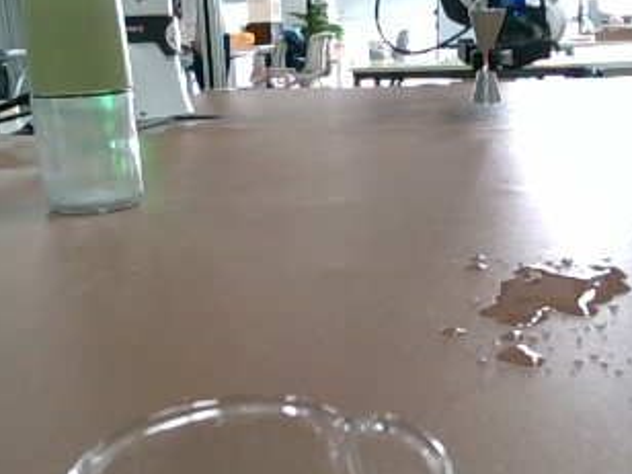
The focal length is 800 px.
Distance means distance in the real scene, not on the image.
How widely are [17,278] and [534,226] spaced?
0.955ft

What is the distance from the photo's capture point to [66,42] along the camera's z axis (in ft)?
1.796

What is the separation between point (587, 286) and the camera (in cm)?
35.6

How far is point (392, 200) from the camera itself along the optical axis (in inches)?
22.09

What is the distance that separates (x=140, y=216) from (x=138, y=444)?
1.308ft

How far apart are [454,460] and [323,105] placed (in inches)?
44.83

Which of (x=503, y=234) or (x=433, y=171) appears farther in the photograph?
(x=433, y=171)

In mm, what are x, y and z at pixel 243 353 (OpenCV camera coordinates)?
(-27, 45, 303)

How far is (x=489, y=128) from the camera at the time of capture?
942mm

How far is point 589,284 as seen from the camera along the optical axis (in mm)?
360

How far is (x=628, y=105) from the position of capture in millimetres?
1099

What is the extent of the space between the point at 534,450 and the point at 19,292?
0.902 ft

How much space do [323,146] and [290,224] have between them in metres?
0.356

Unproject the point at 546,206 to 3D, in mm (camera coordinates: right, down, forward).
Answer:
(153, -20, 521)

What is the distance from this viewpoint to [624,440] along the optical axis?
22.2cm

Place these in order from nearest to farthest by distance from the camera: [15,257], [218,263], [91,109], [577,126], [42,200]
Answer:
[218,263] < [15,257] < [91,109] < [42,200] < [577,126]

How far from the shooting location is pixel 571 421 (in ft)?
0.771

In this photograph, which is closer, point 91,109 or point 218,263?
point 218,263

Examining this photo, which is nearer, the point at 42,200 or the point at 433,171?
the point at 42,200

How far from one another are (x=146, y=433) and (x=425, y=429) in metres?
0.093

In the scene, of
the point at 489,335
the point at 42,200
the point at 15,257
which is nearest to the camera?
the point at 489,335

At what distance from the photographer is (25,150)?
898 mm

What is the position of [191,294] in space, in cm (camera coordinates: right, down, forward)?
(-5.8, 2.7, 37.9)
